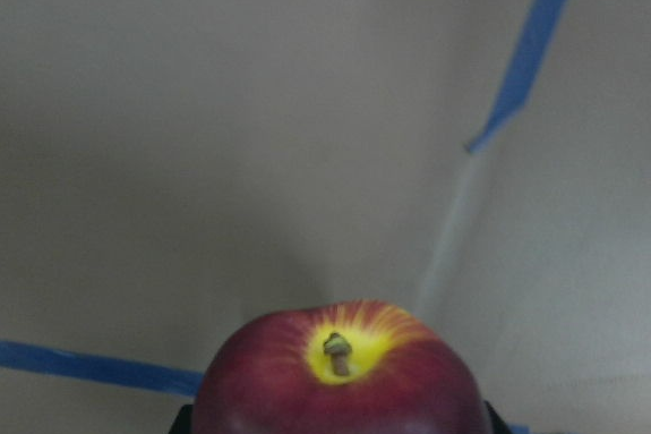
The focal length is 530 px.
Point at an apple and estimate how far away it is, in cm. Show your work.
Pixel: (337, 402)
Opposite edges: (195, 402), (482, 402)
Apparent size = 482 - 195 = 287 px
Real size: about 7.3 cm
Depth = focal length * real size / apparent size = 530 * 7.3 / 287 = 13.5 cm
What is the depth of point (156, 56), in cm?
14.8
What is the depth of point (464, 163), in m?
0.17
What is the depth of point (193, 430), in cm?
13.2
